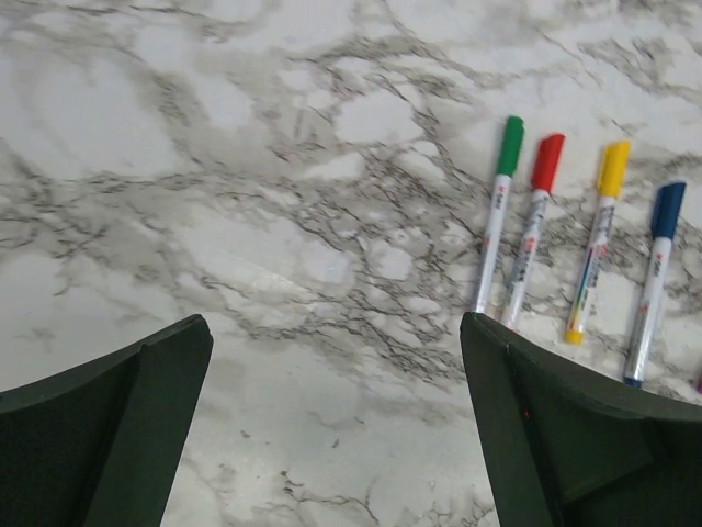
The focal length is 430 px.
Input: How much distance separates the camera from pixel (75, 184), in centimetres?
Output: About 27.1 centimetres
Input: what depth is the pens @ (527, 247) at
Use centimetres.
Output: About 27.3 centimetres
Input: Between the pens @ (527, 247) and pixel (504, 299), what's the distance, in centimetres?
Output: About 3.6 centimetres
